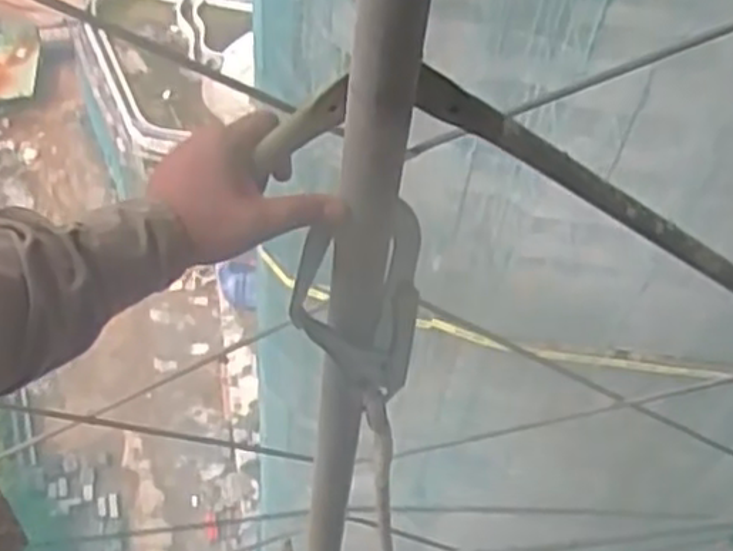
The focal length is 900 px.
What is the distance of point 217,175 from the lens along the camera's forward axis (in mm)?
620

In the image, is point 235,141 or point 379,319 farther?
point 379,319

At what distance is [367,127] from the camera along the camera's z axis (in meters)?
0.585

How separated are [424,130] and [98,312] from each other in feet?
5.163

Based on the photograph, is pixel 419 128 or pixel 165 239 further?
pixel 419 128

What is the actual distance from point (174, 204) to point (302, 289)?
129 millimetres

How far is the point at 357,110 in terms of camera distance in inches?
22.31

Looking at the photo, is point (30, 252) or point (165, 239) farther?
point (165, 239)

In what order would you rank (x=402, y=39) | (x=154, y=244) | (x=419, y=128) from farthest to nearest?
(x=419, y=128) → (x=154, y=244) → (x=402, y=39)

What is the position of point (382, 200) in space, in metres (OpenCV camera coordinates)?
(0.011, -0.054, 0.649)

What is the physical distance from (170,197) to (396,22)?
20.5cm

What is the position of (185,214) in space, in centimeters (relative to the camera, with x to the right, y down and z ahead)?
(-12.5, -4.2, 61.9)

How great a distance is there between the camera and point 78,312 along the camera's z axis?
0.576m

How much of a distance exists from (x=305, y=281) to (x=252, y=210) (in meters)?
0.093

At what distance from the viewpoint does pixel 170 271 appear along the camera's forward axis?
617mm

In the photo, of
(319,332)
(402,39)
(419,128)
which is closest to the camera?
(402,39)

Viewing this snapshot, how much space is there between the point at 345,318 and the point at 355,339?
0.023m

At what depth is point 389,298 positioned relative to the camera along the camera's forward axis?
2.372ft

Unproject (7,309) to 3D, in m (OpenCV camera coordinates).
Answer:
(-0.222, 0.021, 0.553)

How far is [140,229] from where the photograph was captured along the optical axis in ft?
1.999

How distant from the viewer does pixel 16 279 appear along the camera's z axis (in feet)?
1.810

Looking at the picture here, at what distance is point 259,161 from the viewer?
2.115ft

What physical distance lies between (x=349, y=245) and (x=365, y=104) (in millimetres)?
152
